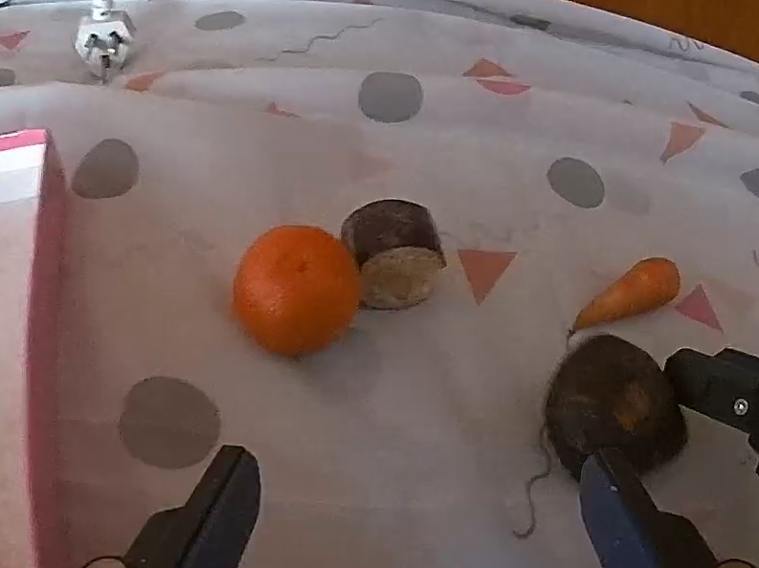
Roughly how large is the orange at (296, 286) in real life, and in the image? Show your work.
Real size ≈ 3.8 cm
Endpoints: (296, 226), (296, 354)
Apparent size = 354 - 226 = 128 px
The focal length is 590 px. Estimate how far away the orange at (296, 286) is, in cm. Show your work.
Depth = focal length · real size / apparent size = 590 · 3.8 / 128 = 17.5 cm
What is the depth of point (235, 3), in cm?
32.9
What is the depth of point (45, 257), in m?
0.157
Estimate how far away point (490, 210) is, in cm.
25.1
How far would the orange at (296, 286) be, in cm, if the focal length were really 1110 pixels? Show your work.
Depth = focal length · real size / apparent size = 1110 · 3.8 / 128 = 33.0 cm
